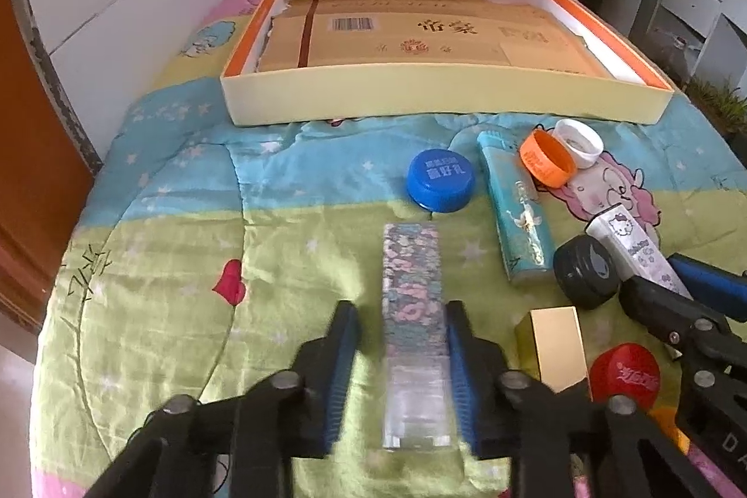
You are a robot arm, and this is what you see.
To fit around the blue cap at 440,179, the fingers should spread 3 cm.
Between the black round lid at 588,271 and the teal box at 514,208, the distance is 4 cm.
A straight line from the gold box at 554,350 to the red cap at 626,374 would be 3 cm long.
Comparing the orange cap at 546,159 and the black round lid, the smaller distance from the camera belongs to the black round lid.
